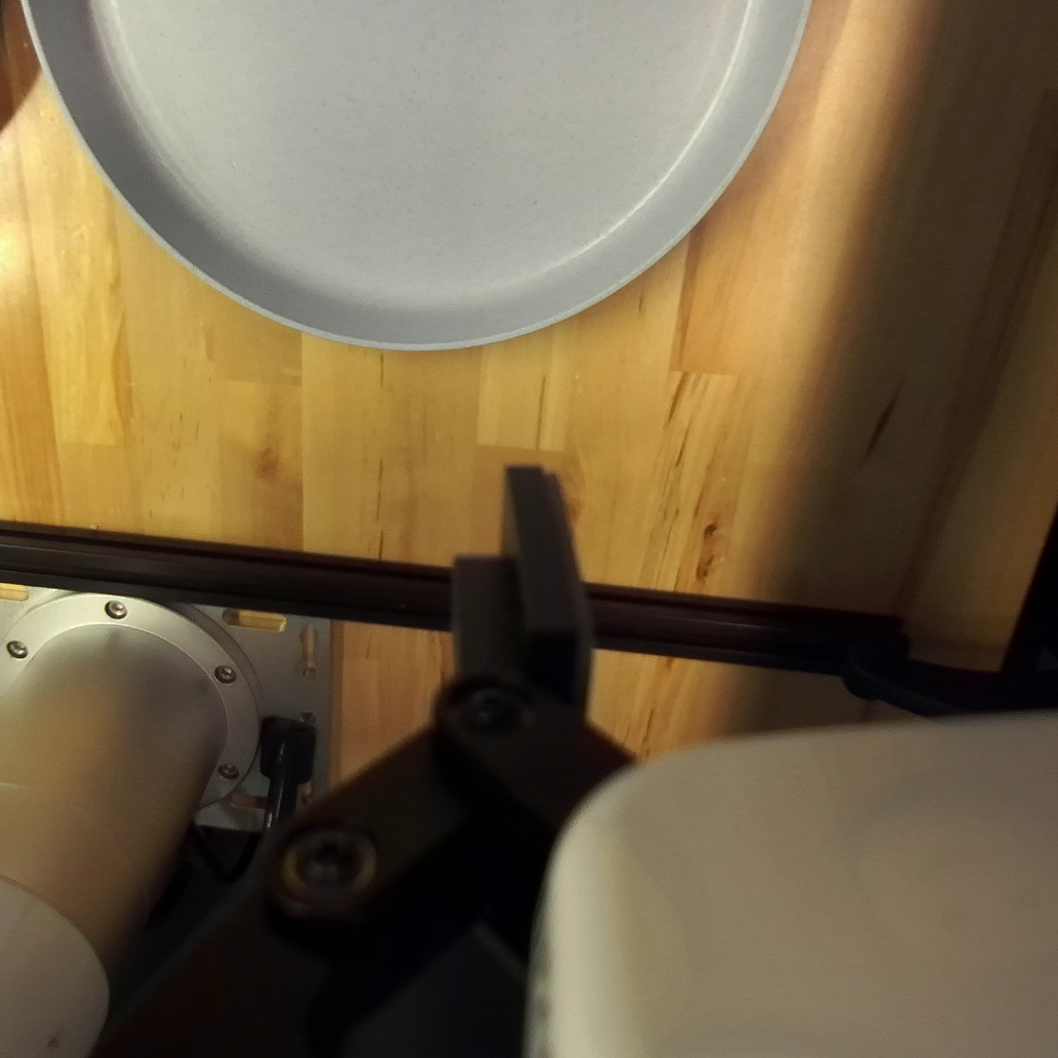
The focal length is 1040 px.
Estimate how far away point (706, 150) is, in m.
0.35
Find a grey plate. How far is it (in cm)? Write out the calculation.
Position in the image: (417, 138)
Endpoints: (105, 175), (734, 175)
Size in pixels = 734 - 105 = 629 px
Actual size ≈ 21.4 cm
Distance = focal length · actual size / size in pixels = 1040 · 21.4 / 629 = 35.4 cm
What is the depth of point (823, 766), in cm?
7.6
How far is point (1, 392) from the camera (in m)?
0.43
